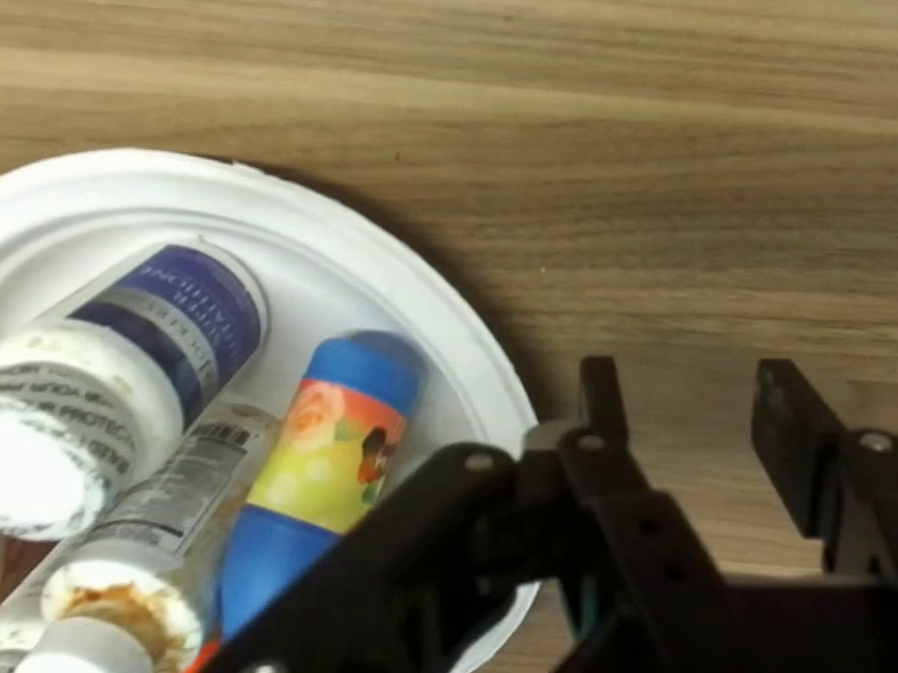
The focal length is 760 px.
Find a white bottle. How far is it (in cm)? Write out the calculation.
Location: (98, 381)
Opposite edges: (33, 322), (169, 454)
Size in the image = √((169 - 33)² + (454 - 322)²) = 190 px
Real size ≈ 4.3 cm
Depth = focal length · real size / size in the image = 760 · 4.3 / 190 = 17.2 cm
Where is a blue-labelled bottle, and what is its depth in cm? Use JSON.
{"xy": [320, 479], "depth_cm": 20.3}
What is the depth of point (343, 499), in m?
0.20
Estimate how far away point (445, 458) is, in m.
0.12
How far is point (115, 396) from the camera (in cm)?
17.0
